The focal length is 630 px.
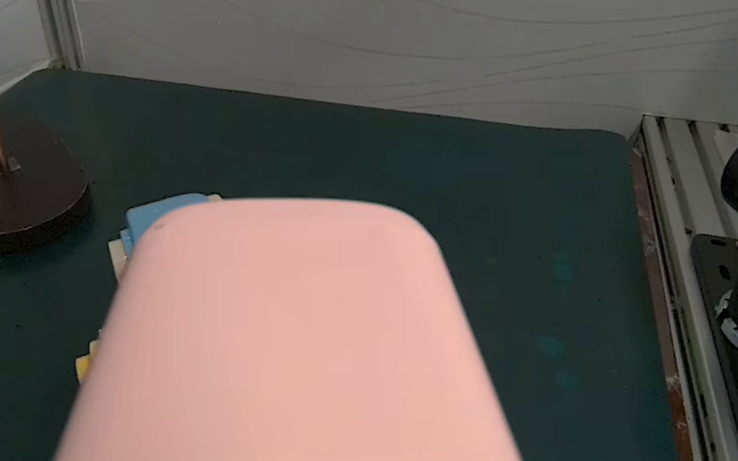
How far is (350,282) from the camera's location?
0.287ft

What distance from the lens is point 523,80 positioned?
0.713 metres

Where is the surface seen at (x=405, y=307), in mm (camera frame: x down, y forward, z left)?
(9, 85, -4)

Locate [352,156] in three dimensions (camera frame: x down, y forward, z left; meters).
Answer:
(-0.070, 0.625, 0.019)

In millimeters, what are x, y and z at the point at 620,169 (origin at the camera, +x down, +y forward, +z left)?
(-56, 619, -229)

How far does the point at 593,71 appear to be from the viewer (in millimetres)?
692

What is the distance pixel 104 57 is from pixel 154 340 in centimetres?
84.8

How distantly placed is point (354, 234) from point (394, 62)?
0.664 metres

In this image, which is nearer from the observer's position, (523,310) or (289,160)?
(523,310)

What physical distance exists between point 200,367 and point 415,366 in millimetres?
25

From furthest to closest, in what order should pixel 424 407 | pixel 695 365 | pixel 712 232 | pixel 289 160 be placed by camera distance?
pixel 289 160, pixel 712 232, pixel 695 365, pixel 424 407

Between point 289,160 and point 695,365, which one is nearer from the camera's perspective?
point 695,365

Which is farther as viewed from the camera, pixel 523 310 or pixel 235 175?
pixel 235 175

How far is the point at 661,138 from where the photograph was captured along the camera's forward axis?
0.678m

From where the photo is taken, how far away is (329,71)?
0.757 meters

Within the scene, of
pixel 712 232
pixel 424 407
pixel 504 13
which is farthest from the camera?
pixel 504 13

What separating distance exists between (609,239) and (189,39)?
1.760 feet

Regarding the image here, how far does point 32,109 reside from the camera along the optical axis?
682mm

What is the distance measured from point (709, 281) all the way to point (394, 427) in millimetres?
480

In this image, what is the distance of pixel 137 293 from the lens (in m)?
0.083

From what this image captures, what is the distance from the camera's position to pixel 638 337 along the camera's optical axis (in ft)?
1.499

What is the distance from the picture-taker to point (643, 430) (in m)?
0.400

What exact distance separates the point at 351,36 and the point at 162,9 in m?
0.247
